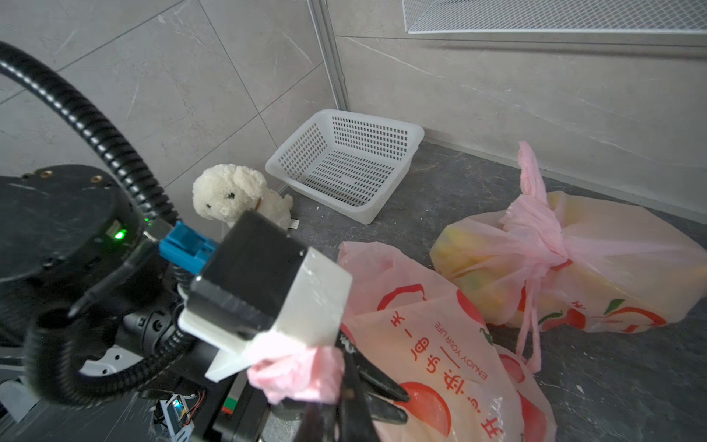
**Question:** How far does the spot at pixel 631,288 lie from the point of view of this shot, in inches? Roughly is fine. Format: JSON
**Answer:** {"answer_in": 11}

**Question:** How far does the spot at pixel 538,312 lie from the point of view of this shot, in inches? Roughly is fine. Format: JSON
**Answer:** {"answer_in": 13}

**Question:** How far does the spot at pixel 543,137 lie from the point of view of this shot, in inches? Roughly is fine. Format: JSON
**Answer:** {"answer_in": 20}

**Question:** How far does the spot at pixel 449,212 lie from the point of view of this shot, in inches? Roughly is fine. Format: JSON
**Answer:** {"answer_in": 21}

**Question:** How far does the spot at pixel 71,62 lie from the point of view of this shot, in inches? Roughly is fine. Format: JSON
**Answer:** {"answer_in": 16}

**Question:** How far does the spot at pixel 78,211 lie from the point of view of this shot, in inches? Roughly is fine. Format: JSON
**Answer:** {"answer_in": 4}

